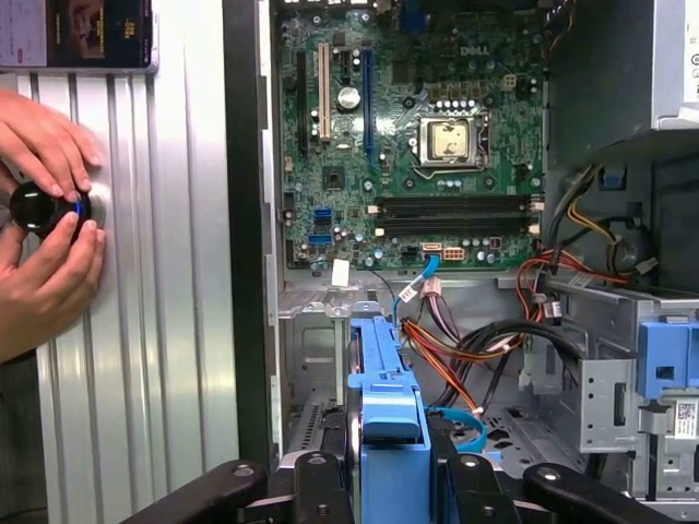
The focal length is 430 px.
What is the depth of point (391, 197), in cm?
40.6
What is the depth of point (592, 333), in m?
0.32
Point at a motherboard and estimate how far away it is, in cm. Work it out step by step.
Pixel: (413, 114)
Opposite edges: (281, 137), (542, 137)
Size in the image = 542 − 281 = 261 px
Actual size ≈ 24.6 cm
Depth = focal length × actual size ÷ size in the image = 430 × 24.6 ÷ 261 = 40.5 cm
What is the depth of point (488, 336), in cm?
37.9
